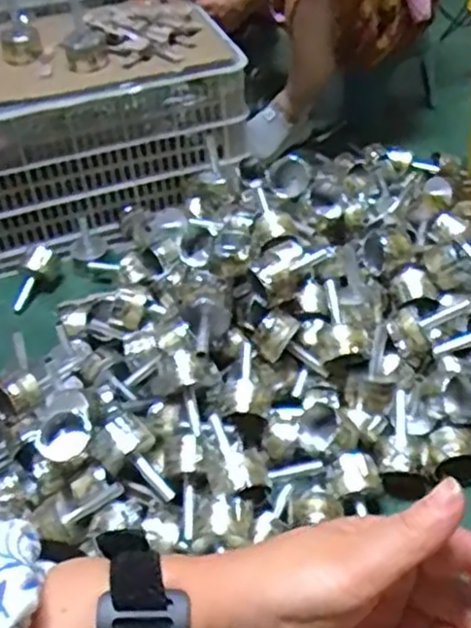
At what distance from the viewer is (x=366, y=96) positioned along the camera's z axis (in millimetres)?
1480

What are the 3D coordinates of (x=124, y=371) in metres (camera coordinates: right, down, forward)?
(-0.149, 0.077, 0.926)

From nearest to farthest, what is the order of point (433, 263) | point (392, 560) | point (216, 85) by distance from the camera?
point (392, 560), point (433, 263), point (216, 85)

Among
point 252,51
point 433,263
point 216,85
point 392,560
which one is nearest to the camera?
point 392,560

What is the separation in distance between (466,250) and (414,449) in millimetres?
298

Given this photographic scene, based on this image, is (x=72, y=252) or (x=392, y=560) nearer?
(x=392, y=560)

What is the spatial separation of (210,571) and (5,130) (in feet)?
2.902

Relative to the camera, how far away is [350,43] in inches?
44.14

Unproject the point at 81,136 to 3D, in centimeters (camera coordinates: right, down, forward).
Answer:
(-24.6, -28.2, 107.4)

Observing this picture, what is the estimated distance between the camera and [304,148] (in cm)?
140.2

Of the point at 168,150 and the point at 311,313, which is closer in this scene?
the point at 311,313

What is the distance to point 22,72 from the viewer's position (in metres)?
1.100

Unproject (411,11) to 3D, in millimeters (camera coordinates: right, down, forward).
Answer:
(312, -537, 1190)

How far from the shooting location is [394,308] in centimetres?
91.1

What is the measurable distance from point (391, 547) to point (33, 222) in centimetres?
97.5

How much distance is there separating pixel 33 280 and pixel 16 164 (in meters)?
0.189

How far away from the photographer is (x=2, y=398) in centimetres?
87.5

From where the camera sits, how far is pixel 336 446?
30.52 inches

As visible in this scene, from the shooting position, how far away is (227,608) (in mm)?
274

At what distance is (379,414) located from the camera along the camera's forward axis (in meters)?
0.835

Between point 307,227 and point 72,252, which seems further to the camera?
point 72,252

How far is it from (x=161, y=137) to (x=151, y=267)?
242 millimetres

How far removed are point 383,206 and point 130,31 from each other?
496 millimetres
